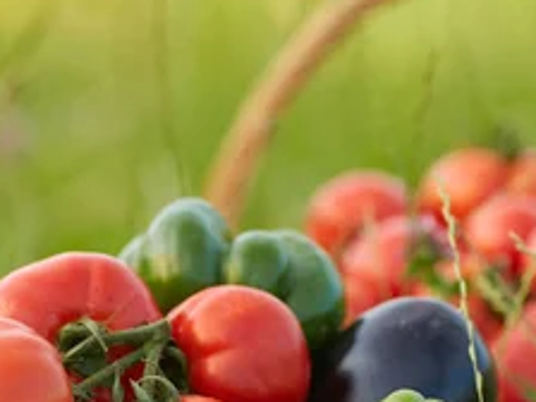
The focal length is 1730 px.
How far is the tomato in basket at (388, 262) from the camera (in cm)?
339.6
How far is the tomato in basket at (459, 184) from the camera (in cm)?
393.8
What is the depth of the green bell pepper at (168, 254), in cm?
260.7
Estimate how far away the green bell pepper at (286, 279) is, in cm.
260.7
